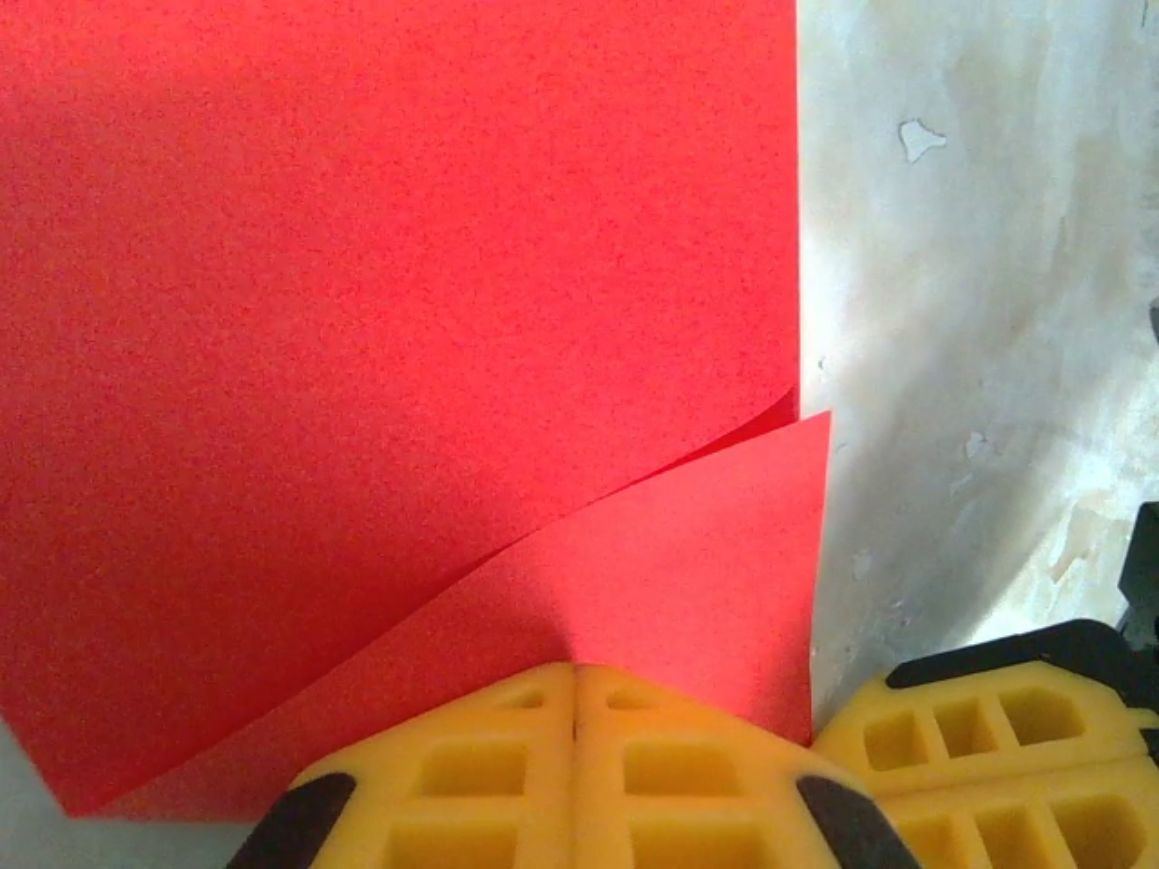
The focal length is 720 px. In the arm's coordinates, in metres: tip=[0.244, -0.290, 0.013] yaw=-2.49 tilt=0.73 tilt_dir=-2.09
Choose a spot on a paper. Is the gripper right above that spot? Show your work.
Paper: pixel (399, 308)
Spot straight below the gripper: (573, 700)
Gap right in the picture ~ -0.023 m
Gap up in the picture ~ 0.051 m
Picture right, in the arm's axes = (cos(yaw), sin(yaw)) = (cos(-2.49), sin(-2.49)) = (-0.795, -0.606)
Picture up, in the arm's axes = (-sin(yaw), cos(yaw)) = (0.606, -0.795)
Move = gap right * picture right + gap up * picture up = -0.023 * (-0.795, -0.606) + 0.051 * (0.606, -0.795) = (0.049, -0.027) m
Target = tip + move = (0.244, -0.290) + (0.049, -0.027) = (0.293, -0.317) m
Distance to move = sqrt(0.049**2 + (-0.027)**2) = 0.056 m
Lined up (within 0.02 m)? 0.056 >= 0.02, so no
